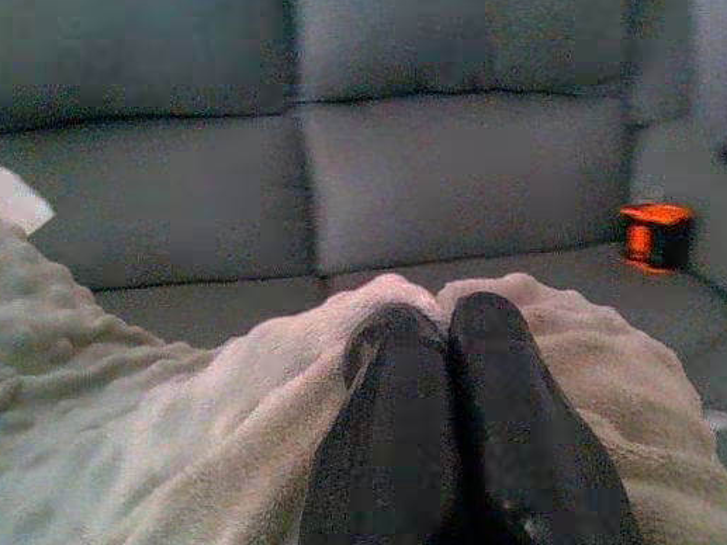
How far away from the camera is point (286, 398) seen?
102 millimetres

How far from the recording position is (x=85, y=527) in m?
0.119

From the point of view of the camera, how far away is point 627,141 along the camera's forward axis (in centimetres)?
98.7

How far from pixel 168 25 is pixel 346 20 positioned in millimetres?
267

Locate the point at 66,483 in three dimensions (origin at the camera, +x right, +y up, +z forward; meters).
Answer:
(-0.067, -0.048, 0.132)

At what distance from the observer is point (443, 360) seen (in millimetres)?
79

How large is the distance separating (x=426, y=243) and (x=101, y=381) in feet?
2.577

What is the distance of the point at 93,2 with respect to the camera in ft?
2.793

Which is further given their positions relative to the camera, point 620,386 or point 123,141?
point 123,141

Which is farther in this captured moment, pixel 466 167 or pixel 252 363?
pixel 466 167

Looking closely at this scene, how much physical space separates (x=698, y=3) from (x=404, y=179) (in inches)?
24.18

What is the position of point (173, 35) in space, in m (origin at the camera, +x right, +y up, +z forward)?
(-0.284, 0.356, 0.872)

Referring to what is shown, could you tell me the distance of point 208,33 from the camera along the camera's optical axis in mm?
876

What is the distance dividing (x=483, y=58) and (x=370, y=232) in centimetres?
34.1

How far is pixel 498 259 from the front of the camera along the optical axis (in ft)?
3.080

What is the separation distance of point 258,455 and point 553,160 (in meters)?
0.942

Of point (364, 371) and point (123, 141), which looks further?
point (123, 141)

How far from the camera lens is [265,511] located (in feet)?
0.289

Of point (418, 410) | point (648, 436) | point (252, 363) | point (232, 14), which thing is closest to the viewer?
point (418, 410)

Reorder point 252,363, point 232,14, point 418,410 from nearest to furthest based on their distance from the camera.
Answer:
point 418,410
point 252,363
point 232,14

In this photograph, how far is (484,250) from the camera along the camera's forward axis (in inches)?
37.34

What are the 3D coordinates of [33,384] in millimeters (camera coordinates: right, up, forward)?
(-96, -33, 170)

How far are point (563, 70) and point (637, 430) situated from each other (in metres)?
0.974
